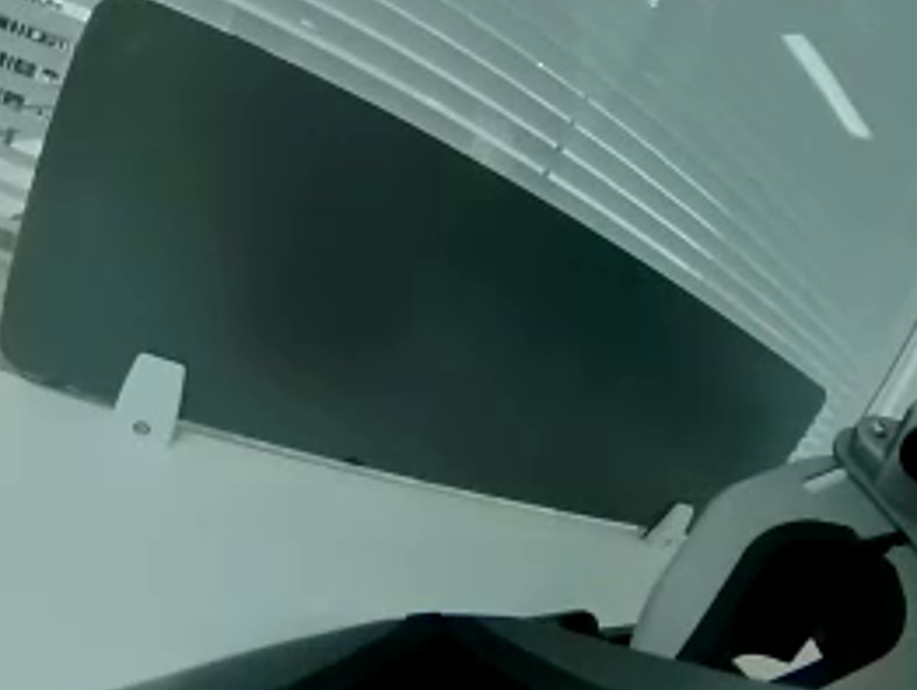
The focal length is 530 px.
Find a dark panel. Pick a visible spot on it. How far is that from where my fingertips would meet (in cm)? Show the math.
Where the fingertips would meet: at (479, 606), depth ≈ 11.0 cm
Dark panel: at (376, 316), depth ≈ 35.2 cm
Forward = object depth − fingertip depth = 35.2 − 11.0 = 24.2 cm
Right of the fingertips ≈ -5.3 cm
Down from the fingertips ≈ -8.5 cm
Total distance = √(forward² + right² + down²) = √(24.2² + (-5.3)² + (-8.5)²) = 26.2 cm
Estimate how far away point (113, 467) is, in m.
0.290
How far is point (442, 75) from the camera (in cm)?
33.8
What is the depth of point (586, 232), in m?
0.376
